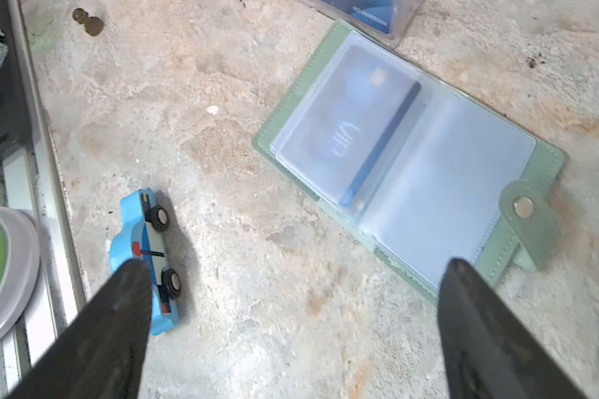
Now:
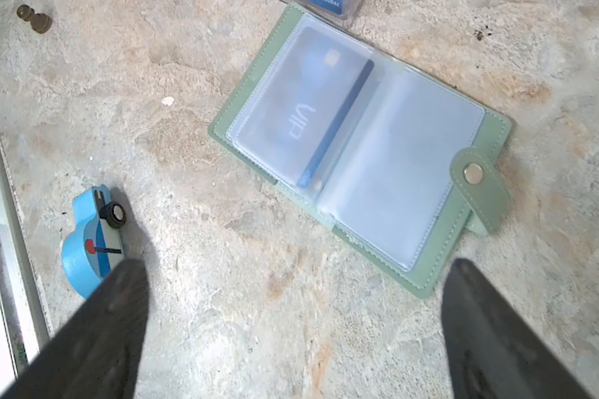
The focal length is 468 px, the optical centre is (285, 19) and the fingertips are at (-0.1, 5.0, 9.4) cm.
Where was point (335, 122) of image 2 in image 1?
[380, 143]
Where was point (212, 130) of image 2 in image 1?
[255, 142]
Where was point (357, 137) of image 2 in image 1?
[401, 159]
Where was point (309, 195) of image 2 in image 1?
[351, 214]
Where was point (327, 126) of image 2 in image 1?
[372, 146]
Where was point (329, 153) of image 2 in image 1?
[373, 174]
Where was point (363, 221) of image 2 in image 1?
[405, 245]
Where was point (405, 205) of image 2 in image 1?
[448, 232]
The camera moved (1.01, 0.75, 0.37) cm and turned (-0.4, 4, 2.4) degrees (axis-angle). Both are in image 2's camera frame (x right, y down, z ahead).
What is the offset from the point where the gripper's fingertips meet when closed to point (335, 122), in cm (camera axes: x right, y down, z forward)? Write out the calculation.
Same point in image 1: (380, 143)
Lens distortion: small
Corrected for the turn = (380, 143) rotated by (0.4, -4, -2.4) degrees = (351, 135)
Parallax in x = 351 − 335 = 16 px
Pixels from centre = 351 − 285 = 66 px
Depth = (focal length × move right − pixels from centre × move ahead) ÷ parallax = (468 × 1.01 − 66 × 0.37) ÷ 16 = (472.68 − 24.42) ÷ 16 = 448.26 ÷ 16 = 28.0 cm
Right of the camera ≈ 3.1 cm
Down from the camera ≈ 5.8 cm
Offset = (right, down, depth) − fingertips = (3.1, 5.8, 28.0) − (-0.1, 5.0, 9.4) = (3.2, 0.8, 18.6) cm
Would closing now pinch that exact spot? no
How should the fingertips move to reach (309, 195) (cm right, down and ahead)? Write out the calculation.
Same point in image 1: (351, 214)
Lens distortion: small
Corrected for the turn = (351, 214) rotated by (0.4, -4, -2.4) degrees = (326, 206)
Parallax in x = 326 − 309 = 17 px
Pixels from centre = 326 − 285 = 41 px
Depth = (focal length × move right − pixels from centre × move ahead) ÷ parallax = (468 × 1.01 − 41 × 0.37) ÷ 17 = (472.68 − 15.17) ÷ 17 = 457.51 ÷ 17 = 26.9 cm
Right of the camera ≈ 1.5 cm
Down from the camera ≈ 9.4 cm
Offset = (right, down, depth) − fingertips = (1.5, 9.4, 26.9) − (-0.1, 5.0, 9.4) = (1.6, 4.4, 17.5) cm
Would closing now pinch that exact spot? no
